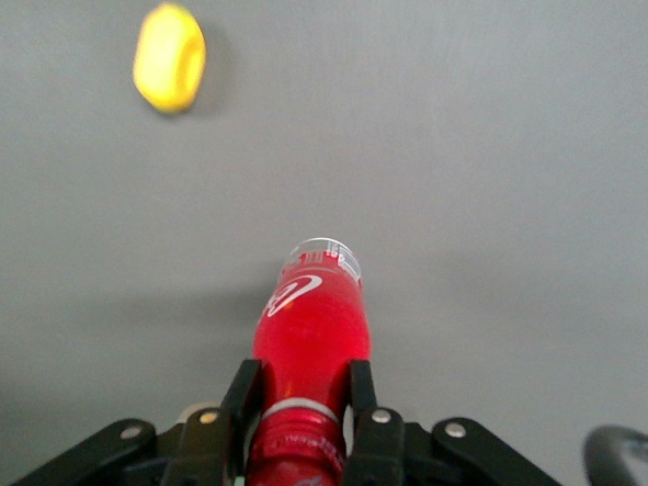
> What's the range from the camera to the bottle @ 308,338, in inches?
Looks like 6.1 in.
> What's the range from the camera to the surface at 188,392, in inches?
Looks like 17.8 in.
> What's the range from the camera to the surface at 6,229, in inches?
Looks like 16.3 in.
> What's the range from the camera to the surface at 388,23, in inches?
Looks like 14.7 in.
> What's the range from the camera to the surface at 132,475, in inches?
Looks like 3.8 in.
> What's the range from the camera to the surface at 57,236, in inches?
Looks like 16.4 in.
